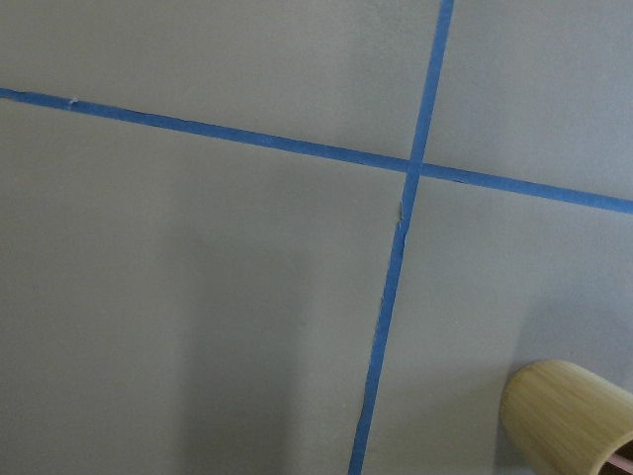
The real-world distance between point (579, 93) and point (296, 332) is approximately 29.0 cm.
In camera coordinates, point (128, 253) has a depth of 37.4 cm.
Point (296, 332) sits 36.5 cm from the camera.
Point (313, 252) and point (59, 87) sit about 25.1 cm from each other.
